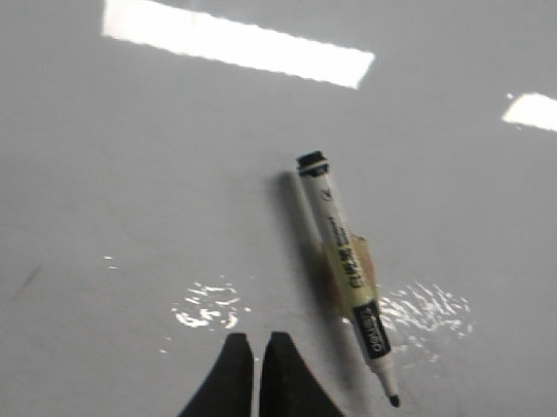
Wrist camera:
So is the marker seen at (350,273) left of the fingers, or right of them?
right

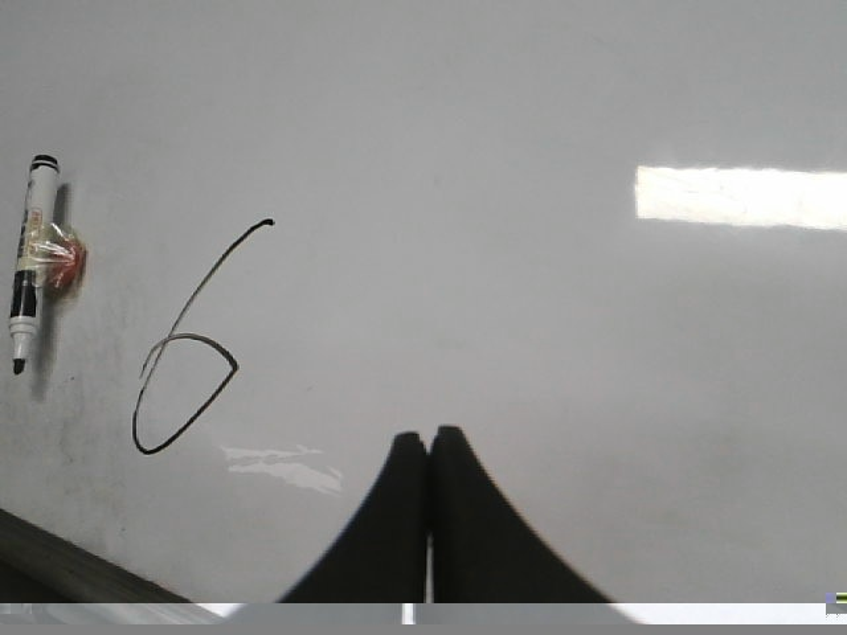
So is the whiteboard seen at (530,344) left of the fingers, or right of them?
right

